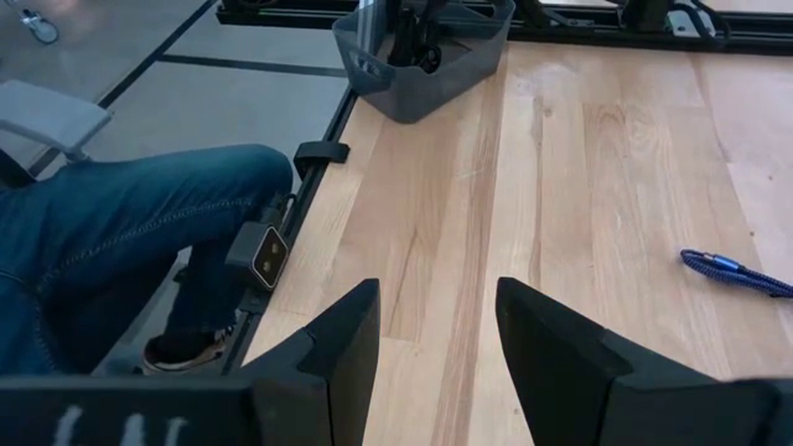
fingertips to the grey plastic bin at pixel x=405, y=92 ... 14.8in
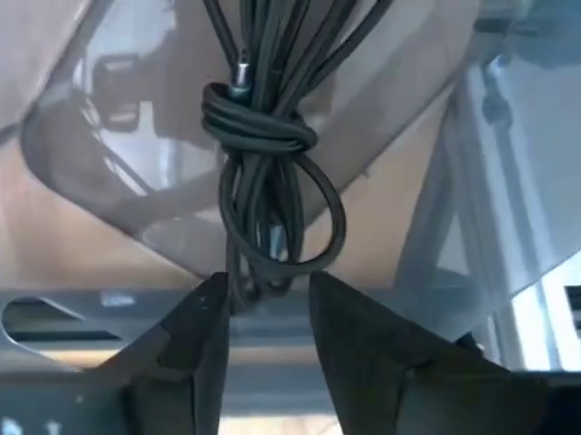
fingertips to the knot ... 2.0in
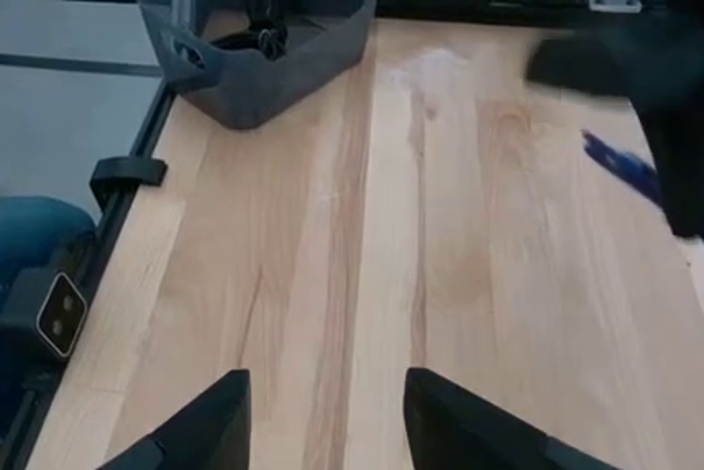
fingertips to the grey bin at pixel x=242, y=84 ... 14.8in
